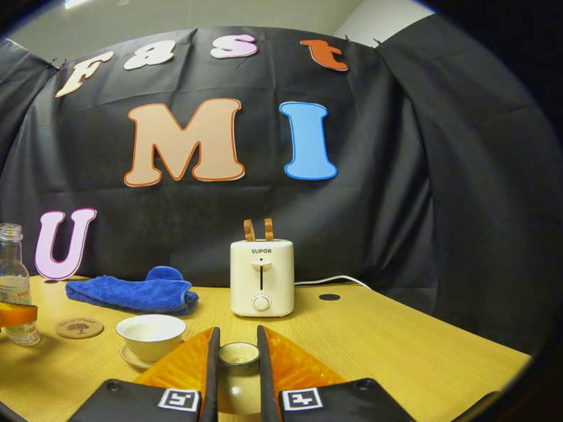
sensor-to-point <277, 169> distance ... 686 mm.
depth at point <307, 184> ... 692 mm.
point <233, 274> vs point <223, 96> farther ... Point <223, 96>.
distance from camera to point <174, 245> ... 645 mm.
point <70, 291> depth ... 341 mm.
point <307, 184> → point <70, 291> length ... 750 mm.
